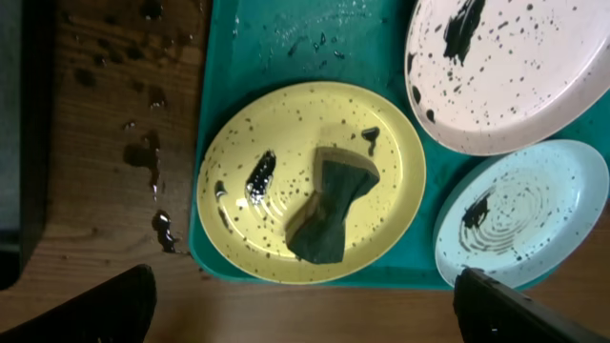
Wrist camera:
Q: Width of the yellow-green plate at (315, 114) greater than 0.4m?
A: No.
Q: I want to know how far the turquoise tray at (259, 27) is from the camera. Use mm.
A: 205mm.
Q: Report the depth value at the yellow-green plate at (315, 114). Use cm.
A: 23.8cm.
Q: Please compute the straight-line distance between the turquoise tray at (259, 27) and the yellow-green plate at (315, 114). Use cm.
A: 7.3cm.
